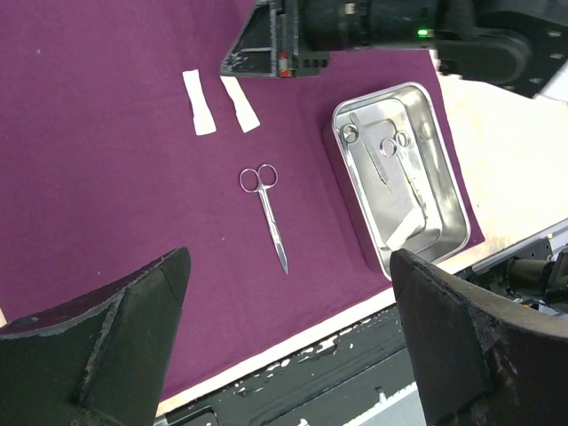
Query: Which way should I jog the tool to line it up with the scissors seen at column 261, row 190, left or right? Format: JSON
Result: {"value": "left"}
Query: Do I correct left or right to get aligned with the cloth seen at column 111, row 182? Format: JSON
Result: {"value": "left"}
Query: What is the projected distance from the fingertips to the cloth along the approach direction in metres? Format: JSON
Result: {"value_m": 0.178}
